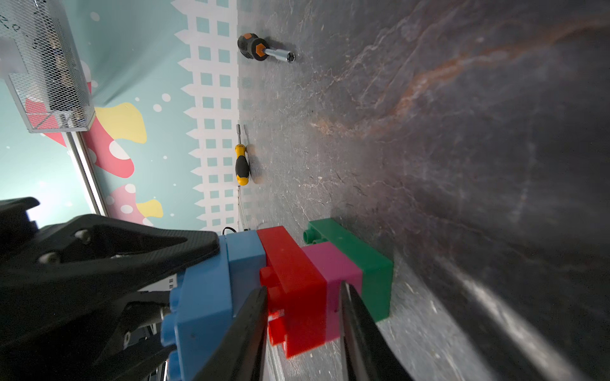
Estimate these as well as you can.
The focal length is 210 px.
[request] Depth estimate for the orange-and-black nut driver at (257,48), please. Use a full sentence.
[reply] From where the picture was taken, the orange-and-black nut driver at (257,48) is about 0.28 metres away.
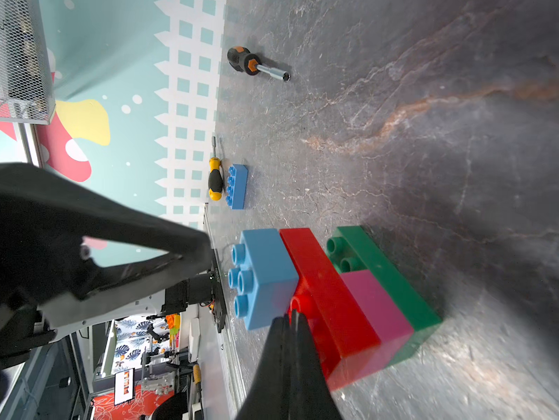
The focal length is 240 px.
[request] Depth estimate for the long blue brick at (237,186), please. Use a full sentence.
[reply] From where the picture was taken, the long blue brick at (237,186) is about 0.38 metres away.
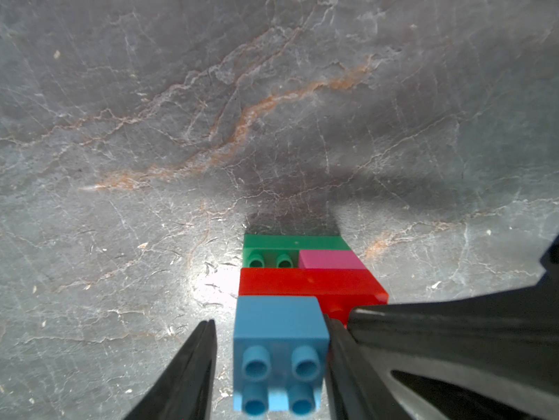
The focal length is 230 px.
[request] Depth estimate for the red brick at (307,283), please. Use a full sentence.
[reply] From where the picture was taken, the red brick at (307,283) is about 0.10 metres away.
